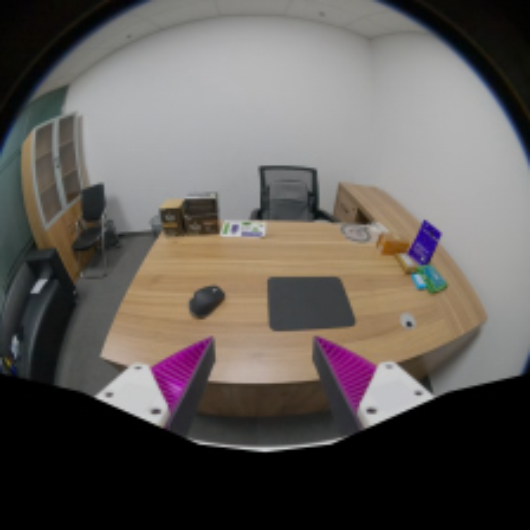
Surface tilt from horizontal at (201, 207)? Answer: 87°
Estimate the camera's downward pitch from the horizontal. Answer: 40°
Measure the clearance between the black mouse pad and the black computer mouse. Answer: 12.7 cm
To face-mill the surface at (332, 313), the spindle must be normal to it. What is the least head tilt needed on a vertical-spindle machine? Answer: 1°
